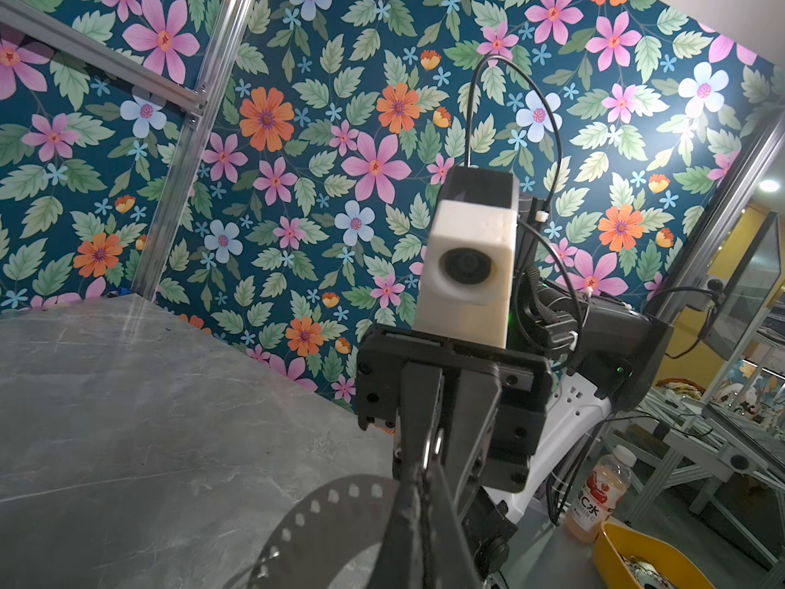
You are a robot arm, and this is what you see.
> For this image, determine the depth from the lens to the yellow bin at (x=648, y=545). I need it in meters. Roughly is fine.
0.71 m
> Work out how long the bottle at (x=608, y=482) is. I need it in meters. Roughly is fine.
0.20 m
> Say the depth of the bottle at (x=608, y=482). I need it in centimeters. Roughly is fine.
67 cm
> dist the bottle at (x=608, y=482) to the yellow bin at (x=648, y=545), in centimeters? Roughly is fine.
18 cm
